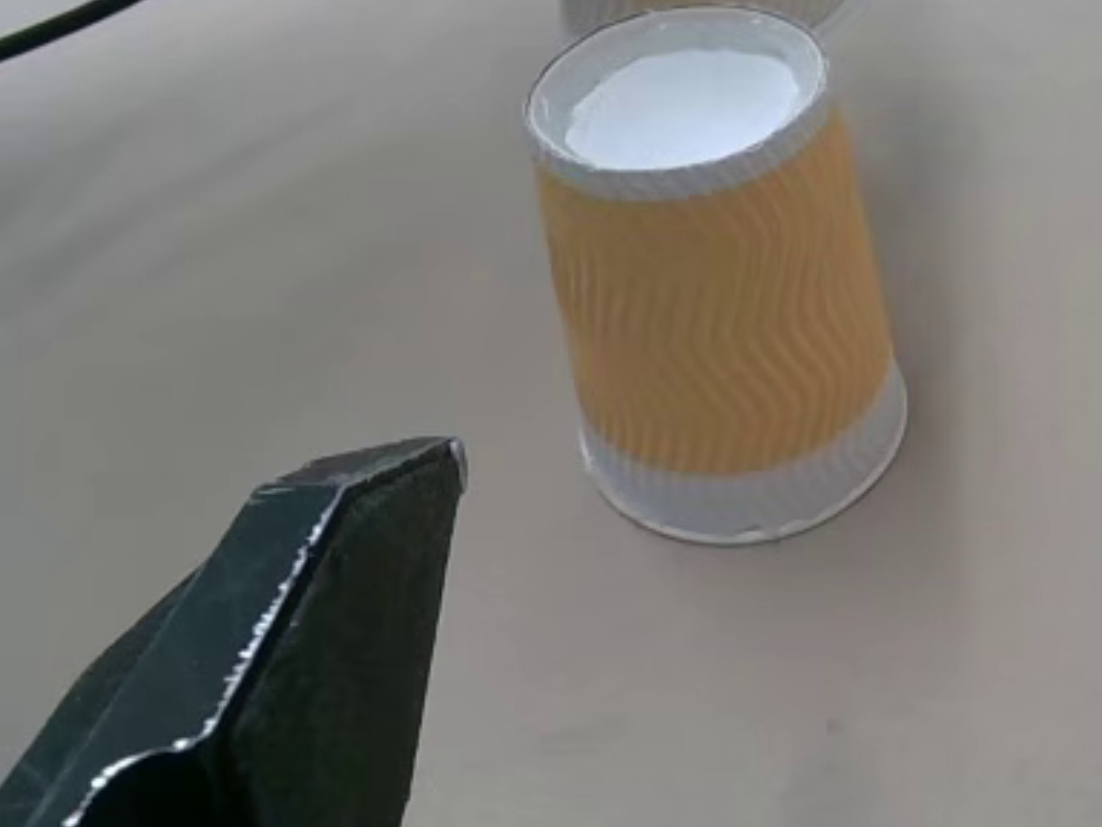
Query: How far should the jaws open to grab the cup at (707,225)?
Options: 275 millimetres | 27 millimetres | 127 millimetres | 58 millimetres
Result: 58 millimetres
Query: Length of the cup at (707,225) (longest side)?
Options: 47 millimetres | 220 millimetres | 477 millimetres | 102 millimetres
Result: 102 millimetres
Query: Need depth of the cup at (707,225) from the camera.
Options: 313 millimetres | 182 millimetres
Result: 182 millimetres
